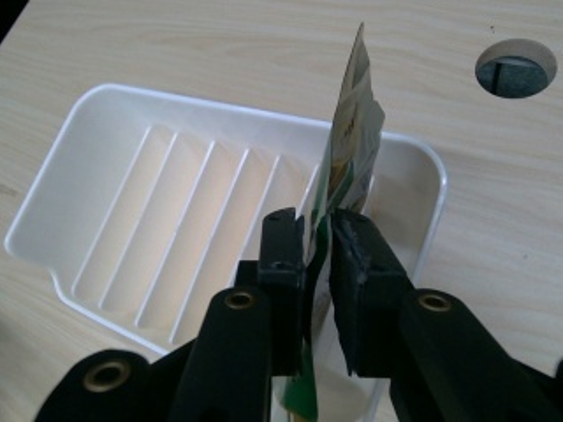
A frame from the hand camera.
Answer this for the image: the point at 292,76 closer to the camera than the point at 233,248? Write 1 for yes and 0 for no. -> 0
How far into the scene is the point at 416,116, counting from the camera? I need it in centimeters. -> 27.5 cm
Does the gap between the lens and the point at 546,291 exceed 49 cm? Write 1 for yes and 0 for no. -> 0
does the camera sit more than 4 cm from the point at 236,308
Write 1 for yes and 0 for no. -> 1
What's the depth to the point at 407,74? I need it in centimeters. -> 28.7 cm
